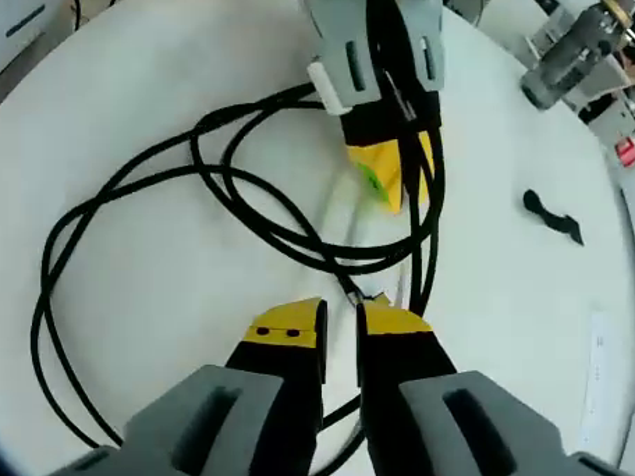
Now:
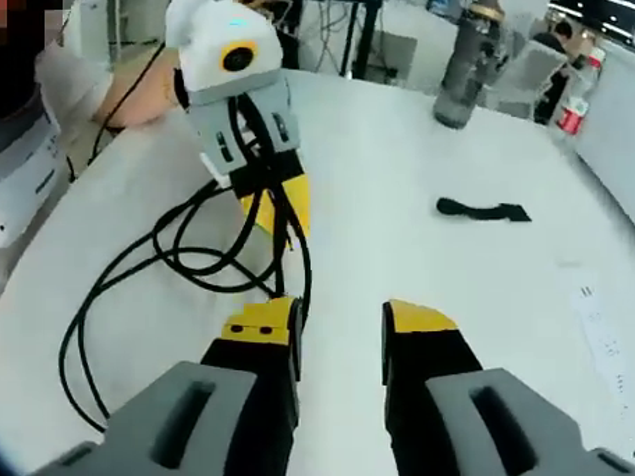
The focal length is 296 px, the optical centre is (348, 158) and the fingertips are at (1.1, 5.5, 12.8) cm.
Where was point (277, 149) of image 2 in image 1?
[422, 87]
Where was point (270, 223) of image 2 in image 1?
[394, 182]
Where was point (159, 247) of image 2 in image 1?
[199, 155]
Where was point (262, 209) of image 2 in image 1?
[382, 159]
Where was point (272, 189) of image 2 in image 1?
[402, 140]
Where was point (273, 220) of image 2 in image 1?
[399, 181]
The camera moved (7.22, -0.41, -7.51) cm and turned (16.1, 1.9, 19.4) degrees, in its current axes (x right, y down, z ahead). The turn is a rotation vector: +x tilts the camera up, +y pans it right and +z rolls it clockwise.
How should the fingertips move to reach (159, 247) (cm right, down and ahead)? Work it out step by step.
Match in image 1: (199, 155)
Lens distortion: too large to triangulate
Estimated depth: about 20.5 cm
Right of the camera: about -16.0 cm
Down from the camera: about 7.5 cm
From the fingertips = (right, down, depth) - fingertips = (-16.0, 7.5, 20.5) - (1.1, 5.5, 12.8) = (-17.1, 2.0, 7.7) cm
Between the fingers? no
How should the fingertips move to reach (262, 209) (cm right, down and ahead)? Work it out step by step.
Match in image 1: (382, 159)
Lens distortion: small
Without the rotation = (382, 159) rotated by (-16.1, -1.9, -19.4) degrees = (386, 232)
Disparity in x = 386 - 262 = 124 px
Pixels from centre = 386 - 348 = 38 px
Depth = (focal length * move right - pixels from centre * move ahead) / disparity = (296 * 7.22 - 38 * (-7.51)) / 124 = (2137.12 - (-285.38)) / 124 = 2422.5 / 124 = 19.5 cm
Right of the camera: about -5.9 cm
Down from the camera: about 3.5 cm
From the fingertips = (right, down, depth) - fingertips = (-5.9, 3.5, 19.5) - (1.1, 5.5, 12.8) = (-7.0, -2.0, 6.7) cm
Between the fingers? no
